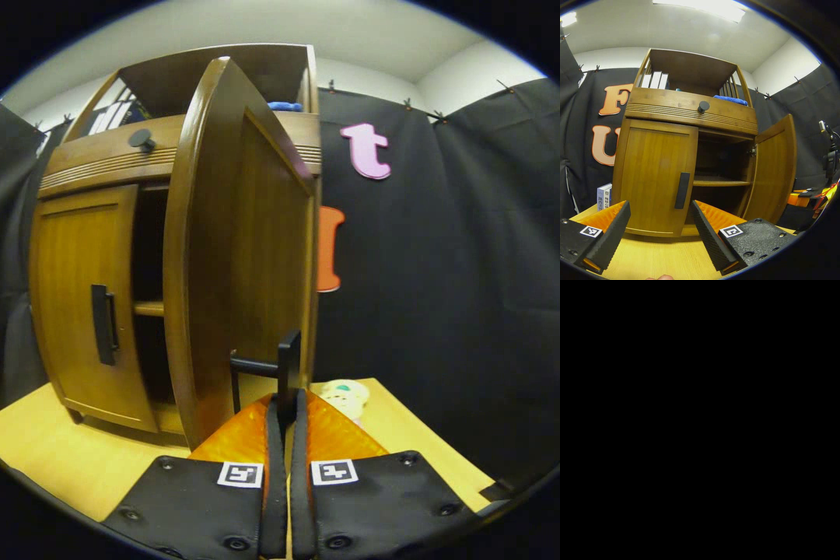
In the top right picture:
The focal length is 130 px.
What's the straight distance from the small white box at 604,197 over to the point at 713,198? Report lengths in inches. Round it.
27 in
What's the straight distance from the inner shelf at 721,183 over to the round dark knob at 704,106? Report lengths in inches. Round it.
13 in
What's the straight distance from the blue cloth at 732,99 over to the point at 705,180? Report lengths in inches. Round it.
17 in
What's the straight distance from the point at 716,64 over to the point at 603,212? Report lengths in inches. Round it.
37 in
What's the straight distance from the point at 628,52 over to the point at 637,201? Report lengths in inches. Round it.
71 in
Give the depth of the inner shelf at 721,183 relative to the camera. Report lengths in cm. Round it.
46 cm
